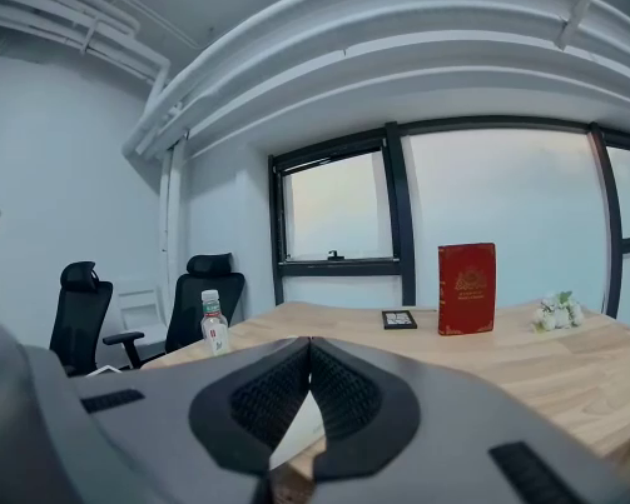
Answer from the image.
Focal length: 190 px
How far do you reckon point column 377, row 268 is from point column 357, row 74 in centimeters?
=> It comes to 116.5 centimetres.
How far do you reckon point column 396, row 314 is from point column 271, row 219 in centimeters?
=> It comes to 106.1 centimetres.
How far do you reckon point column 147, row 289 is from point column 387, row 239 in centimeters?
=> It comes to 201.8 centimetres.
i need the depth for point column 465, row 265
(in centimeters)
=> Around 47.5 centimetres.
